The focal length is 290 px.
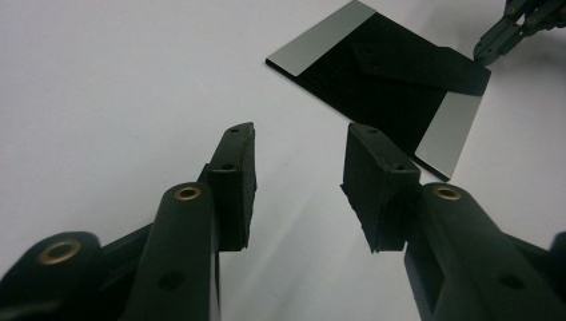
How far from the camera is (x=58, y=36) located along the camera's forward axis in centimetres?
20.0

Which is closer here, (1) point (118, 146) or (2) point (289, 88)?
(1) point (118, 146)

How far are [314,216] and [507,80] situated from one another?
284 millimetres

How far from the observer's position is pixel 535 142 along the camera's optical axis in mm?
251

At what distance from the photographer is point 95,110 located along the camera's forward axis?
17.3cm

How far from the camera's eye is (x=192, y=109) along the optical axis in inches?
7.47

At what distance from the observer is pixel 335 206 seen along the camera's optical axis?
0.560 feet

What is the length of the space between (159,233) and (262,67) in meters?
0.188

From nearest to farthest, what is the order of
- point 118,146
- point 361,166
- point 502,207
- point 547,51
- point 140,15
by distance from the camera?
point 361,166, point 118,146, point 502,207, point 140,15, point 547,51

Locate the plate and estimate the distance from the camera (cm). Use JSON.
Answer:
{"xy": [321, 40], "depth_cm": 26.5}

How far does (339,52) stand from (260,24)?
0.249ft

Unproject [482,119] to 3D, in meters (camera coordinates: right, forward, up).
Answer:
(0.175, 0.252, 0.036)

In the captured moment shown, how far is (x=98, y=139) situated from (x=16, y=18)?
126 millimetres

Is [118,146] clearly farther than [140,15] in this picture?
No

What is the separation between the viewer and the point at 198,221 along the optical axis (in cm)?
6.7

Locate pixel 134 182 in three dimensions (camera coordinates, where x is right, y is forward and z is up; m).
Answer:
(-0.079, 0.153, -0.012)

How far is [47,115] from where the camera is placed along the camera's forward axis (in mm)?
164

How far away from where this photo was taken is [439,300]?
0.203 ft
